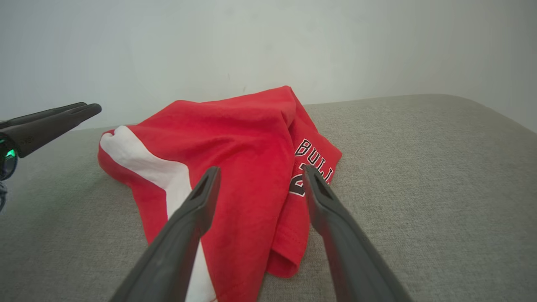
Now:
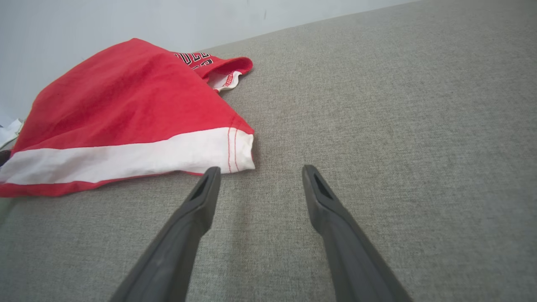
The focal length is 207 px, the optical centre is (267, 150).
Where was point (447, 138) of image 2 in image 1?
[404, 279]
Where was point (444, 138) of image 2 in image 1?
[401, 280]
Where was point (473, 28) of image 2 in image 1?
[424, 144]
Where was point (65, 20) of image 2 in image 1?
[43, 69]
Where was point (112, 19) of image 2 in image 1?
[93, 75]
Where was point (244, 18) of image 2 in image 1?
[225, 90]
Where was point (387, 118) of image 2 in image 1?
hidden
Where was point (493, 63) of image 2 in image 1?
[442, 189]
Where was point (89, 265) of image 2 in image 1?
out of view
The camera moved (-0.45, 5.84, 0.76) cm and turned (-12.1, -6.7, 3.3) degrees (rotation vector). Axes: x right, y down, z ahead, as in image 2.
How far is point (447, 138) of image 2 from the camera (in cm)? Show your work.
Same point in image 1: (404, 279)
Lens distortion: too large to triangulate
Depth: about 12.6 cm
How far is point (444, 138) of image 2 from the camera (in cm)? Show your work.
Same point in image 1: (401, 280)
Lens distortion: small
Corrected for the turn = (401, 280) rotated by (12.1, 6.7, -3.3) degrees = (428, 225)
Shift in y = 225 - 138 = 87 px
Pixels from centre = 225 - 150 = 75 px
Depth = (focal length * move down - pixels from centre * move ahead) / shift = (207 * 5.84 - 75 * 0.76) / 87 = (1208.88 - 57) / 87 = 1151.88 / 87 = 13.2 cm
